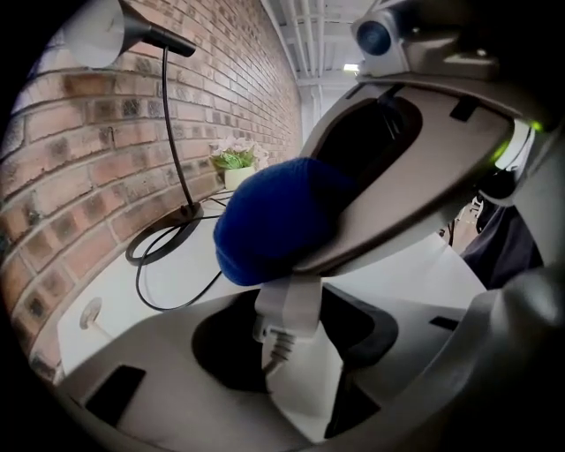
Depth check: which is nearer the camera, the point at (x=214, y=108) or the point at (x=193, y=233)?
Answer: point at (x=193, y=233)
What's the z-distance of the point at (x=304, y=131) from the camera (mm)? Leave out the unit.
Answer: 2923
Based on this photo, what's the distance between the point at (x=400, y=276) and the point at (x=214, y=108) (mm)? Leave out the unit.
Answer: 692
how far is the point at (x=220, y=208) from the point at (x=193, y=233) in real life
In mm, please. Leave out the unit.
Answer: 114
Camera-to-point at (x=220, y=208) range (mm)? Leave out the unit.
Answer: 315
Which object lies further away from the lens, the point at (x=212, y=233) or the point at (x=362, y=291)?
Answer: point at (x=212, y=233)
